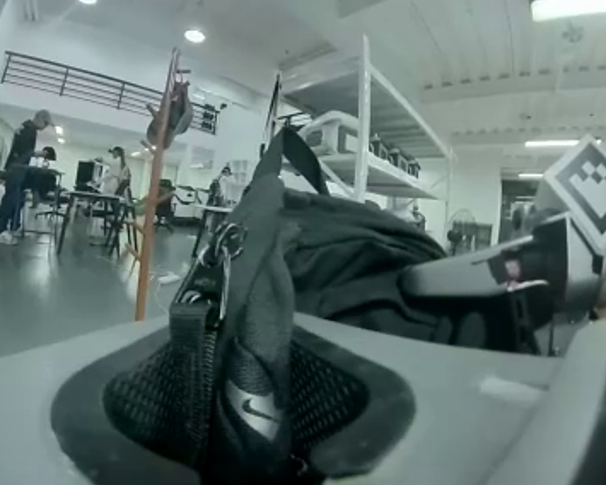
1. Can you tell how far pixel (x=326, y=26) is from the camera?
Pixel (x=326, y=26) lies at roughly 171 centimeters from the camera.
2. How far from the camera would you say pixel (x=52, y=35) is?
Relative to the camera, pixel (x=52, y=35) sits at a depth of 259 centimeters.
3. Report the point-to-point distance between pixel (x=425, y=46) and pixel (x=130, y=303).
A straight line from pixel (x=425, y=46) to pixel (x=130, y=303) would be 355 centimeters long.
4. Pixel (x=52, y=35) and pixel (x=326, y=26): distance?
The direct distance between pixel (x=52, y=35) and pixel (x=326, y=26) works out to 616 centimeters.
